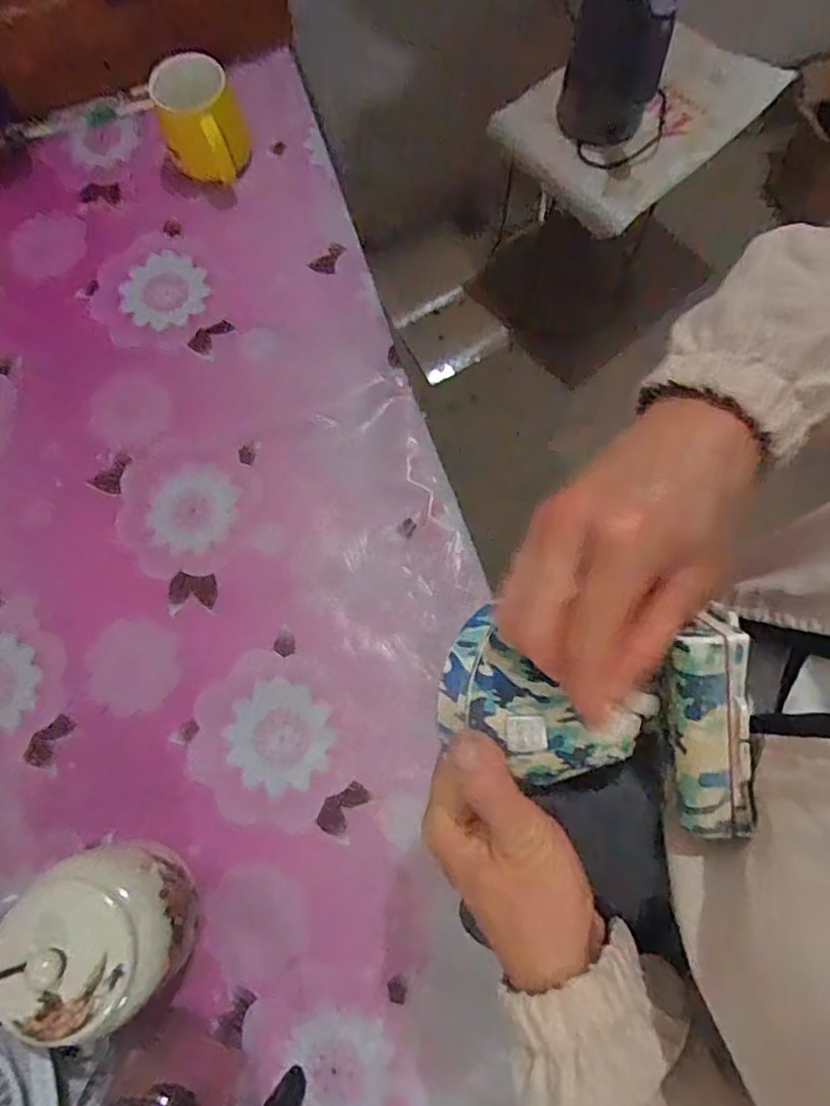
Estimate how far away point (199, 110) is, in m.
0.66
